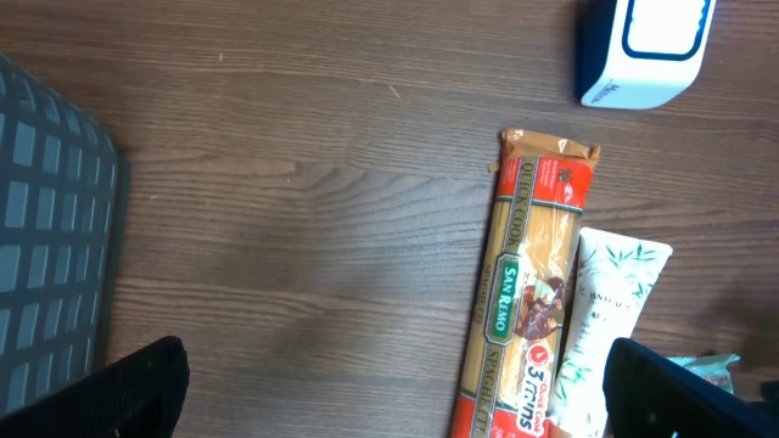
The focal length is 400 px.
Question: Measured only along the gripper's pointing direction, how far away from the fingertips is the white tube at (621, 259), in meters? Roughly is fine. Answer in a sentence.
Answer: Counting only the direction the gripper points, the white tube at (621, 259) is ahead of the jaw tips by 0.24 m.

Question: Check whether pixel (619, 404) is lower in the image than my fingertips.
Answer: Yes.

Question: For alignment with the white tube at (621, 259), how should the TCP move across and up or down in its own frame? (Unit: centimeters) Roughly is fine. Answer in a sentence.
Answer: The in-plane displacement from the gripper axis to the white tube at (621, 259) amounts to 21 cm right and 12 cm down.

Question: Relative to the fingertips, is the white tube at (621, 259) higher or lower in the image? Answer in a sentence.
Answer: In the image, the white tube at (621, 259) appears higher than the fingertips.

